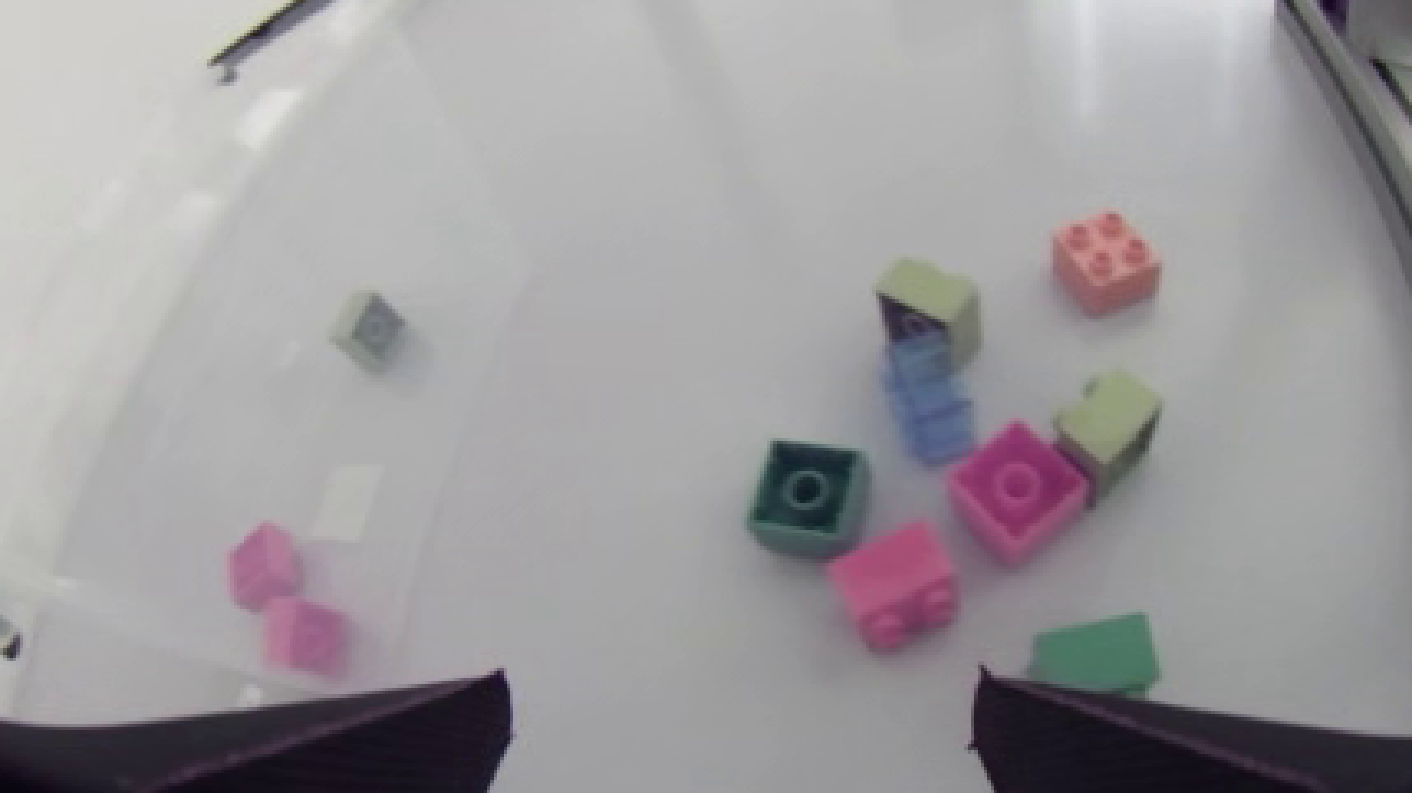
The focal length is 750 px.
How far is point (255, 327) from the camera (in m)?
0.202
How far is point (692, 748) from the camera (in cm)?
22.8
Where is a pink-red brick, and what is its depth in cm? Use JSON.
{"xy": [893, 580], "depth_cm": 20.1}
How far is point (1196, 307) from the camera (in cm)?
24.0
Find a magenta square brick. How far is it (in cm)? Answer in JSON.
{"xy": [1015, 488], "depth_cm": 21.8}
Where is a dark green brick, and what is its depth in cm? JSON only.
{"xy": [811, 495], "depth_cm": 24.2}
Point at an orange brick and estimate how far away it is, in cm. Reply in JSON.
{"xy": [1107, 261], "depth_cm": 23.9}
